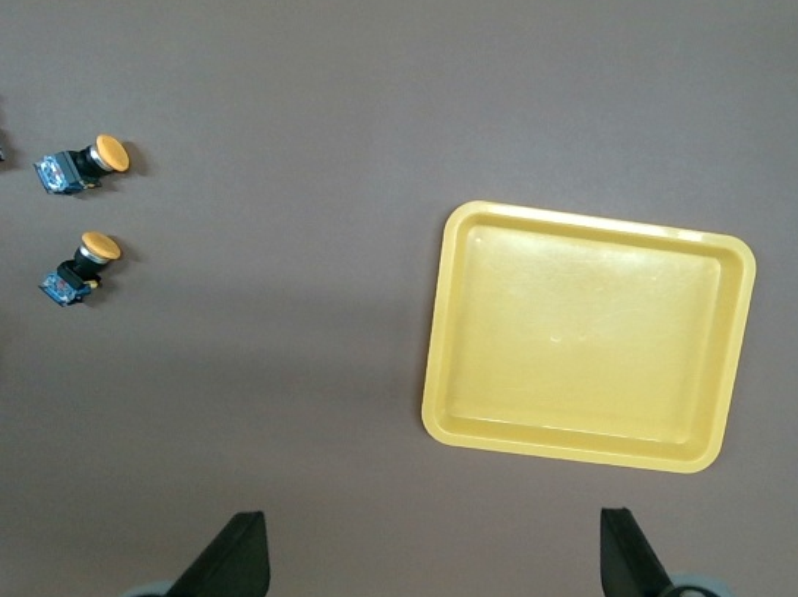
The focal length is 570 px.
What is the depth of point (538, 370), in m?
0.634
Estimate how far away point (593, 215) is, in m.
0.613
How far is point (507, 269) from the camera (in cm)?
61.9
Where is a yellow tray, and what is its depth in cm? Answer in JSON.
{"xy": [587, 337], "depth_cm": 63.0}
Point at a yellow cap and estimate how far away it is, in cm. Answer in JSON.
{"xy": [112, 151], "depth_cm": 57.0}
